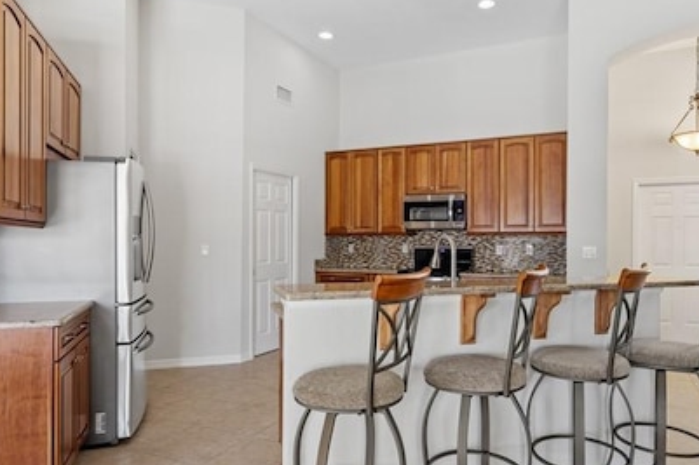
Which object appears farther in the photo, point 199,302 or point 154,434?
point 199,302

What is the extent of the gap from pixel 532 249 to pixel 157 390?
4.11 meters

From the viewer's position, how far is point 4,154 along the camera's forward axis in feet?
7.96

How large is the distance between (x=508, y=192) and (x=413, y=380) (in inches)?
150

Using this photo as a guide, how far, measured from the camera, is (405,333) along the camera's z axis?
79.2 inches

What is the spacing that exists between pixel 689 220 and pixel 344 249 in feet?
13.9

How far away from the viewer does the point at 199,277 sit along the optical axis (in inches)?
197

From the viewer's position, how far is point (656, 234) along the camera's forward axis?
5.90 meters

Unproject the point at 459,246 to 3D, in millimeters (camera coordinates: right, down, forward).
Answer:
(1353, 175, 5997)

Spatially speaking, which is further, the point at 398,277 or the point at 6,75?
the point at 6,75

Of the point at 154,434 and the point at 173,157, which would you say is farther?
the point at 173,157

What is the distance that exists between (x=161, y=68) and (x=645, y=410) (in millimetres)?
4844

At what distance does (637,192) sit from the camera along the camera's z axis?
599 cm

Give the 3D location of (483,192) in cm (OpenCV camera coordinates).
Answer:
(158, -46, 574)

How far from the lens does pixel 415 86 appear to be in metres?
6.41

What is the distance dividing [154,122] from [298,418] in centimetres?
368

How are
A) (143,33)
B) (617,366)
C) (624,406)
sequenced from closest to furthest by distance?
(617,366)
(624,406)
(143,33)

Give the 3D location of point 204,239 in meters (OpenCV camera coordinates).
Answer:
(-1.42, 0.07, 5.02)

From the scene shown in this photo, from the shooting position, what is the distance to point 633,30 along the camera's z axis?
4.11 meters

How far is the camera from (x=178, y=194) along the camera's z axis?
4.96 metres

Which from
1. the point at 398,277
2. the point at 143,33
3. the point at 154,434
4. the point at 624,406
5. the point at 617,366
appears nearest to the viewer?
the point at 398,277

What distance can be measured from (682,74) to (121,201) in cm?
618

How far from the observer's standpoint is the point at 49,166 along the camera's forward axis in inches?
122
